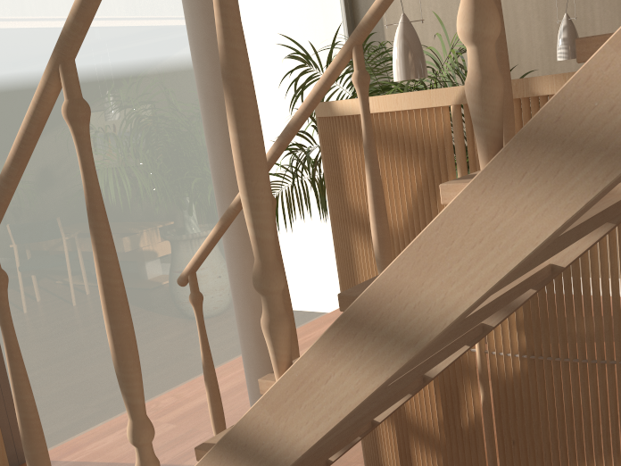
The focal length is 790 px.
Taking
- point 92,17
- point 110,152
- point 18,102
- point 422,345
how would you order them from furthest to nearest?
point 110,152 → point 18,102 → point 92,17 → point 422,345

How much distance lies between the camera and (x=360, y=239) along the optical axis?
8.74 ft

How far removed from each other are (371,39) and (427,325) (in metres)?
5.56

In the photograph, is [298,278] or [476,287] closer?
[476,287]

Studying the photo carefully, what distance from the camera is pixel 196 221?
203 inches

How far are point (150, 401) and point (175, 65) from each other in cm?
207

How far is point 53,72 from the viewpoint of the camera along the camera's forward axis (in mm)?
1506

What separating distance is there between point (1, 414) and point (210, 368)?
1768 millimetres

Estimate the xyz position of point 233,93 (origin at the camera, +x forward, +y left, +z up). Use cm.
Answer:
(123, 12, 21)

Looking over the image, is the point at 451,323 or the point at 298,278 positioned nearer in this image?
the point at 451,323

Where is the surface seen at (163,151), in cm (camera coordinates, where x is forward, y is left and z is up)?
(495, 90, 50)

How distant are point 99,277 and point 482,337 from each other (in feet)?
3.49

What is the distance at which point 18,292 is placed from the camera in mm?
4206

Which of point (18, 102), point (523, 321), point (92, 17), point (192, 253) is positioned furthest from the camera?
point (192, 253)

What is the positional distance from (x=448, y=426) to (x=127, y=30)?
325 cm

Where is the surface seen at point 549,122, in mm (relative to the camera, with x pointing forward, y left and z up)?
(912, -279, 129)

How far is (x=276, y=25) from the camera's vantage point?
5.74m

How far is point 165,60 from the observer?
4964 millimetres

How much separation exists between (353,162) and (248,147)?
1382 millimetres

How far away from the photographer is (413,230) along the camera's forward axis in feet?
7.95

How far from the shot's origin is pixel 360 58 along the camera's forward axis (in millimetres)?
2194

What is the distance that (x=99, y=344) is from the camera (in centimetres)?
458
